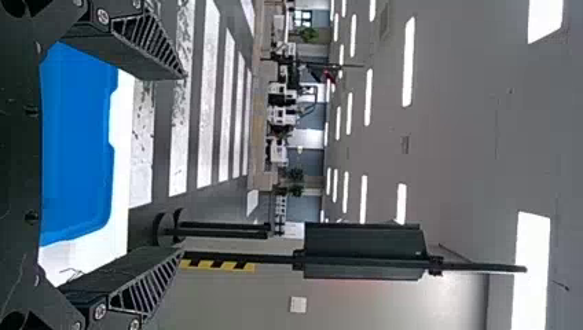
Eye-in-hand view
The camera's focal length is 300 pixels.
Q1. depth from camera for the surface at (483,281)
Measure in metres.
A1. 2.45 meters

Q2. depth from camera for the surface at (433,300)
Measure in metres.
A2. 2.44 meters

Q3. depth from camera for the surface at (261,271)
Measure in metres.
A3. 2.47 meters

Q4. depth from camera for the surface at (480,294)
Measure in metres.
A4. 2.45 meters

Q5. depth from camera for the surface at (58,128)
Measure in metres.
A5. 0.41 meters

